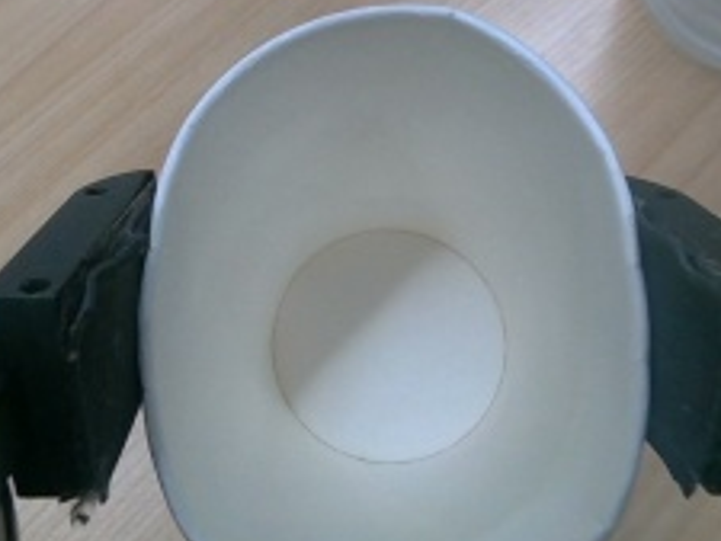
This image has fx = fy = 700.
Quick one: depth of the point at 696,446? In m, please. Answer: The point at 696,446 sits about 0.083 m away.
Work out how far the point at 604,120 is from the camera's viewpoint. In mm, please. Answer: The depth is 205 mm.
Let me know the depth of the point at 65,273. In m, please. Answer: The point at 65,273 sits about 0.074 m away.
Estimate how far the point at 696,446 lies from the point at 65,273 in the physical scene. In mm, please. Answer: roughly 74 mm
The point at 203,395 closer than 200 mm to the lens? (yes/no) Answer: Yes
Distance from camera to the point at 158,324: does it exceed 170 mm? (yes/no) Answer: No
